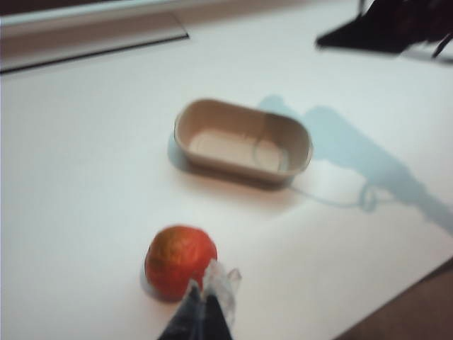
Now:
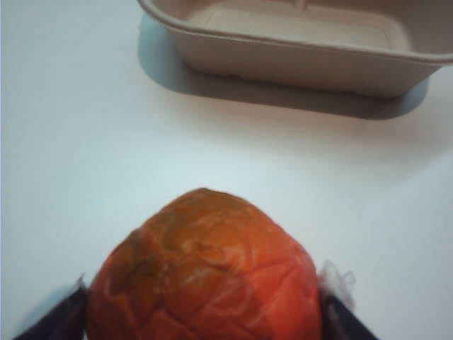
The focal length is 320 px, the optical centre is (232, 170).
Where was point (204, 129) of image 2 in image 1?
[195, 190]
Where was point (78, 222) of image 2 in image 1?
[141, 224]
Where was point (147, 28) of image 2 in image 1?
[172, 141]
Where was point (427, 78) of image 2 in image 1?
[293, 176]
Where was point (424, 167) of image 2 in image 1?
[283, 214]
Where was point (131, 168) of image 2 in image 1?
[163, 204]
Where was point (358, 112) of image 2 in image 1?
[261, 189]
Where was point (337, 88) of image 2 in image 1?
[253, 178]
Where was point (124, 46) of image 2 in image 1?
[161, 149]
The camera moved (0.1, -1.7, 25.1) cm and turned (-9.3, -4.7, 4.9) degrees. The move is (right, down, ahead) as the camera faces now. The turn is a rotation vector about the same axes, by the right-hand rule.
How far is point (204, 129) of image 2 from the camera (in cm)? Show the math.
In image 1: (195, 190)
Lens distortion: small
Without the rotation = (195, 190) rotated by (9.3, 4.7, -4.9) degrees = (221, 140)
Parallax in x = 221 − 204 = 17 px
Pixels from centre = 221 − 232 = -11 px
Depth = (focal length × move right − pixels from centre × move ahead) / parallax = (320 × 0.1 − (-11) × 25.1) / 17 = (32 − (-276.1)) / 17 = 308.1 / 17 = 18.1 cm
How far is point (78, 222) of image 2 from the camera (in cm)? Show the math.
In image 1: (141, 224)
Lens distortion: small
Without the rotation = (141, 224) rotated by (9.3, 4.7, -4.9) degrees = (173, 177)
Parallax in x = 173 − 78 = 95 px
Pixels from centre = 173 − 232 = -59 px
Depth = (focal length × move right − pixels from centre × move ahead) / parallax = (320 × 0.1 − (-59) × 25.1) / 95 = (32 − (-1480.9)) / 95 = 1512.9 / 95 = 15.9 cm
